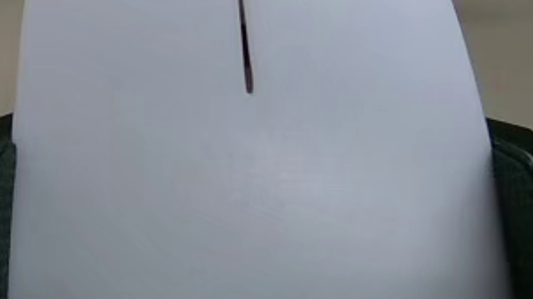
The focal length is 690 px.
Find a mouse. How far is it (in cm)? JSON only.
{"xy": [261, 298], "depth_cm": 7.2}
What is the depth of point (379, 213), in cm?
7.6
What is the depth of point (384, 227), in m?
0.075
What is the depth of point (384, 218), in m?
0.076
